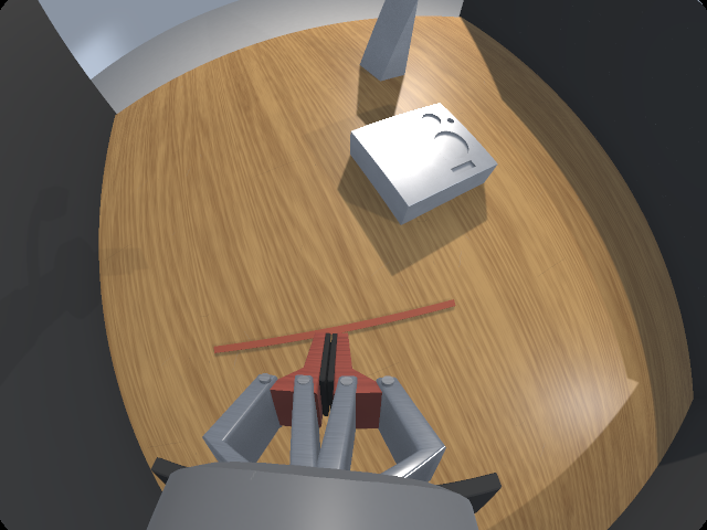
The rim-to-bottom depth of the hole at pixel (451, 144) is 4 mm.
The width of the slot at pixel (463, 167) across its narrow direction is 11 mm.
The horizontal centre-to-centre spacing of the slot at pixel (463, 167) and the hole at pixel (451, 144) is 40 mm.
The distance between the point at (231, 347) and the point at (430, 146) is 351 mm.
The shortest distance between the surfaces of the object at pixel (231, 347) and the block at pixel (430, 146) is 106 mm.
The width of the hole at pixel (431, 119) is 28 mm.
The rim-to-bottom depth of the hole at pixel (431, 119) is 5 mm.
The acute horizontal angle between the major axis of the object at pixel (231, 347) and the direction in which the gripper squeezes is 12 degrees.
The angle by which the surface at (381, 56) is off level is 71 degrees.
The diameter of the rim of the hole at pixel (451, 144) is 50 mm.
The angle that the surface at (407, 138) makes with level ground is 0 degrees.
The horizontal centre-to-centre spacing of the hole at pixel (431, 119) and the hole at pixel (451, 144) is 50 mm.
